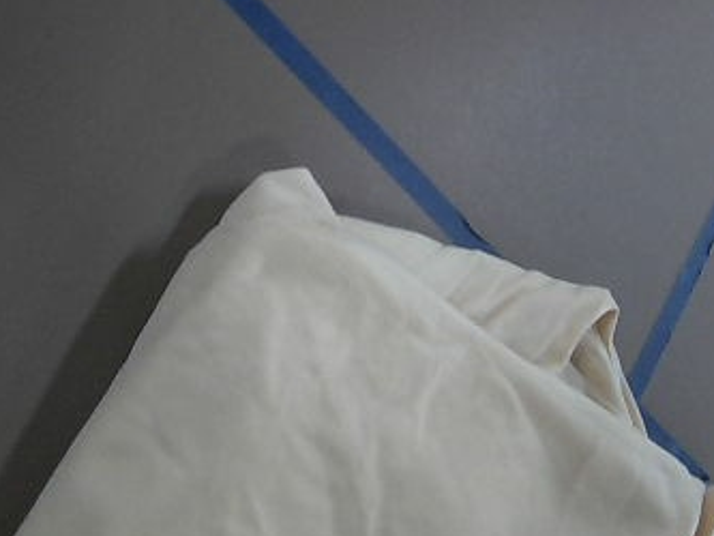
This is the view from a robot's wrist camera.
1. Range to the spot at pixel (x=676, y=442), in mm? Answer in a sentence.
From where the picture was taken, the spot at pixel (x=676, y=442) is about 397 mm away.
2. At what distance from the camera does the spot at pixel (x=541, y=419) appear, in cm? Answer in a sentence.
From where the picture was taken, the spot at pixel (x=541, y=419) is about 35.1 cm away.
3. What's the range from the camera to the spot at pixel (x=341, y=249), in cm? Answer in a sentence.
The spot at pixel (x=341, y=249) lies at roughly 31.7 cm from the camera.
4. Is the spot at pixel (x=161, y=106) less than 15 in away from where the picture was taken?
Yep
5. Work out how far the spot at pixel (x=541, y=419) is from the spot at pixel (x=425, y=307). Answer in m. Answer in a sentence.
As the crow flies, the spot at pixel (x=541, y=419) to the spot at pixel (x=425, y=307) is 0.061 m.
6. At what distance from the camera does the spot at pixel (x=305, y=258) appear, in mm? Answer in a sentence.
Relative to the camera, the spot at pixel (x=305, y=258) sits at a depth of 311 mm.
